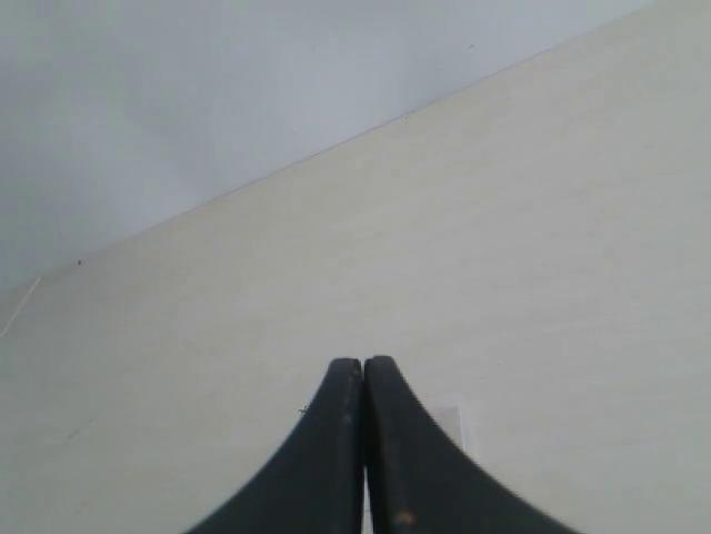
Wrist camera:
How much distance separates the camera from the spot at <526, 60>?
(1) 29.8 centimetres
(2) 60.1 centimetres
(2) 60.1 centimetres
What depth would a depth sensor at the camera report for the spot at <287, 18>?
(1) 100.7 centimetres
(2) 34.6 centimetres
(3) 171.7 centimetres
(4) 59.0 centimetres
(4) 59.0 centimetres
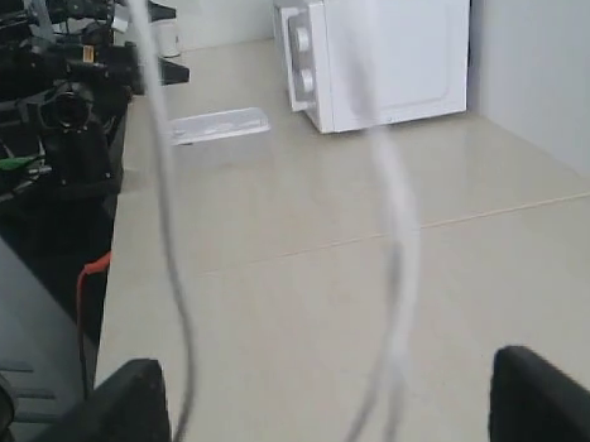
How much distance separates the camera from the spot at <53, 67>?
(1) 159.8 centimetres
(2) 100.4 centimetres
(3) 254.3 centimetres
(2) 100.4 centimetres
What depth would a depth sensor at the camera report for the spot at <110, 259>?
(1) 87.8 centimetres
(2) 147.8 centimetres
(1) 87.8 centimetres
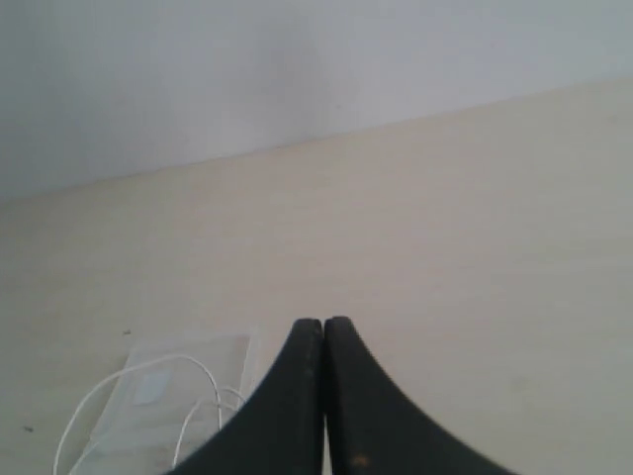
How much distance separates the camera from the spot at <264, 392>?
(1) 35.3 centimetres
(2) 17.2 centimetres
(3) 72.5 centimetres
(4) 8.4 centimetres
(4) 8.4 centimetres
What depth would a depth sensor at the camera report for the spot at <363, 430>?
(1) 7.1 centimetres
(2) 3.5 centimetres
(3) 14.4 centimetres
(4) 29.3 centimetres
(1) 7.1 centimetres
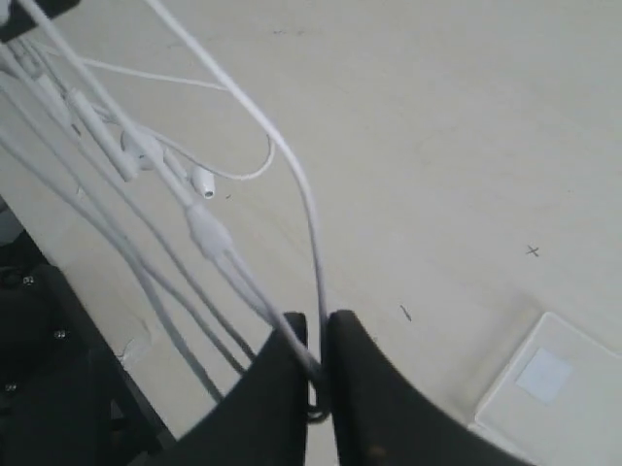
How much distance separates the camera from the spot at <599, 166>?
(1) 18.3 centimetres
(2) 73.2 centimetres
(3) 36.6 centimetres
(3) 36.6 centimetres
What depth would a depth sensor at the camera report for the spot at <197, 124>?
(1) 18.3 centimetres
(2) 50.5 centimetres
(3) 36.0 centimetres
(4) 25.7 centimetres
(2) 50.5 centimetres
